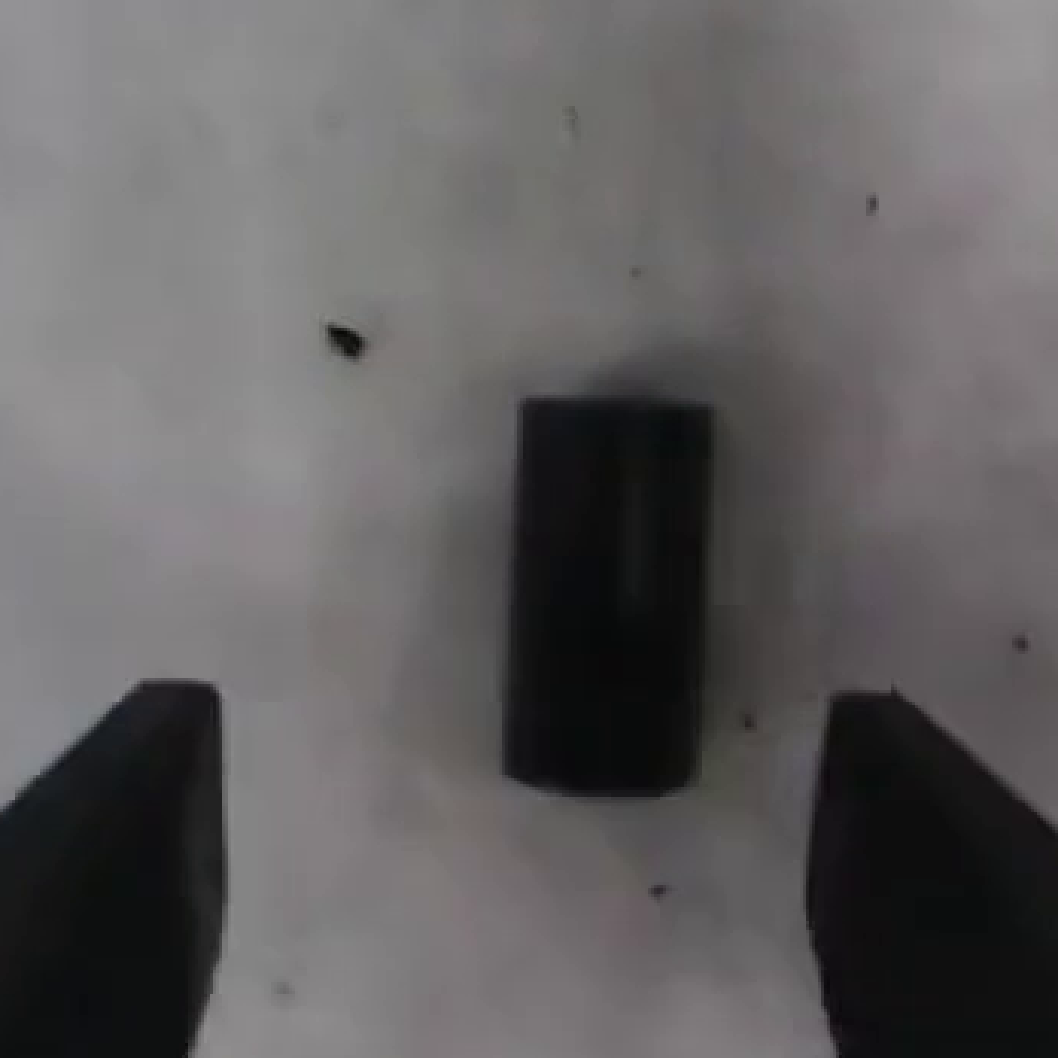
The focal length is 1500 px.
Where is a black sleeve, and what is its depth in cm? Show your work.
Location: (609, 594)
Edge pixels: (598, 793), (620, 398)
Span in the image = sqrt((620 - 598)**2 + (793 - 398)**2) = 396 px
True span ~ 3.5 cm
Depth = focal length * true span / span in the image = 1500 * 3.5 / 396 = 13.3 cm
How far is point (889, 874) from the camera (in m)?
0.100
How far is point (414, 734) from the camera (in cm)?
15.1
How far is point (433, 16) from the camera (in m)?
0.152
